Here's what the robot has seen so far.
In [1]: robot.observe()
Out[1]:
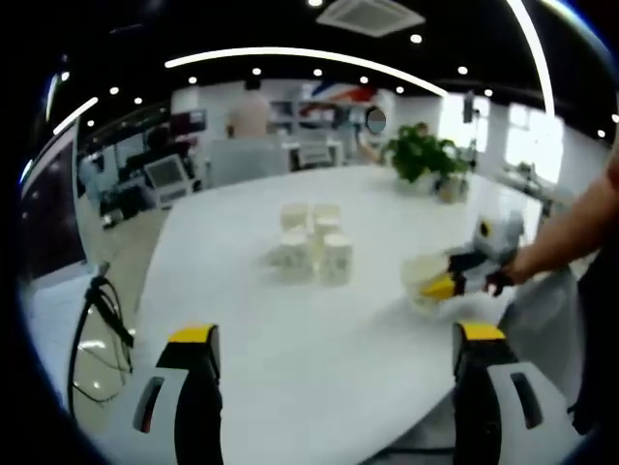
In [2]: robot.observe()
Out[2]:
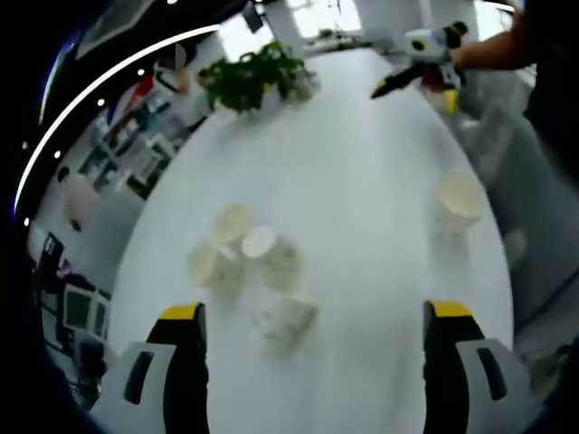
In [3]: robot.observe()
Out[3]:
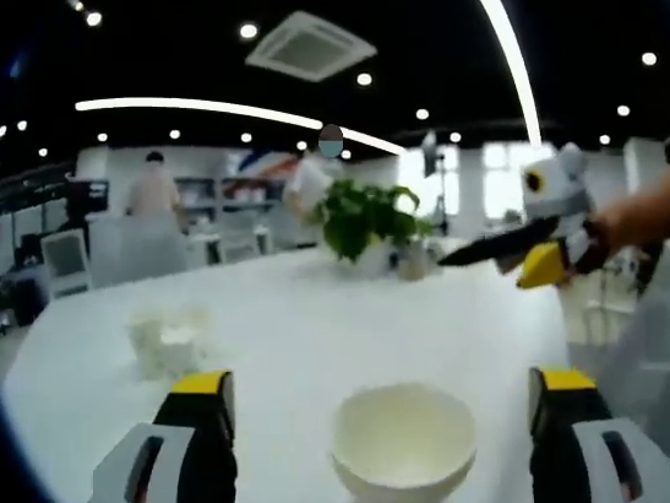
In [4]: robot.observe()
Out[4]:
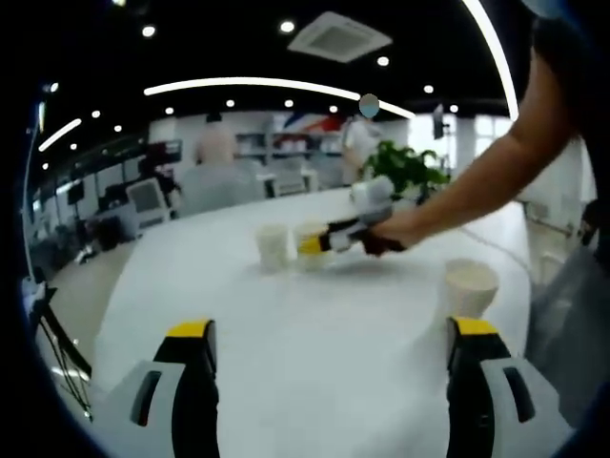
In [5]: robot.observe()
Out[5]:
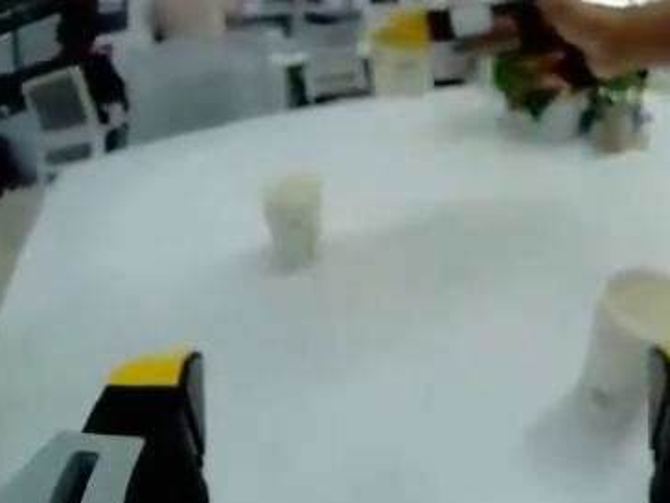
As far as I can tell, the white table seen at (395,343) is 324 mm from the camera.
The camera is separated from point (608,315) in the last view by 180 mm.
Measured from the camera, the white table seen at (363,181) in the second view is 340 mm away.
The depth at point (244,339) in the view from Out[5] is 346 mm.
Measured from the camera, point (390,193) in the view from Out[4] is 329 mm away.
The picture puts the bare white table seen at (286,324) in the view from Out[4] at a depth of 264 mm.
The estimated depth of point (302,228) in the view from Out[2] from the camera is 325 mm.
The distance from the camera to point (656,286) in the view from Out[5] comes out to 184 mm.
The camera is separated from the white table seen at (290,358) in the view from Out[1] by 248 mm.
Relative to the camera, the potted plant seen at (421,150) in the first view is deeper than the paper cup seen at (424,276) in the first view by 451 mm.
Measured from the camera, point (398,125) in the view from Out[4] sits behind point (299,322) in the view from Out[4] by 5258 mm.
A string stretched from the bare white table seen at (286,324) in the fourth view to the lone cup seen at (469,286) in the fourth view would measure 236 mm.
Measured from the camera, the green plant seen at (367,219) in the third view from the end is 715 mm away.
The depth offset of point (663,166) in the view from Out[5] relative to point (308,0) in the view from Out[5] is -4000 mm.
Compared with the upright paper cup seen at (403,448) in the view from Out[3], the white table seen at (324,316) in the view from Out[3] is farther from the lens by 414 mm.
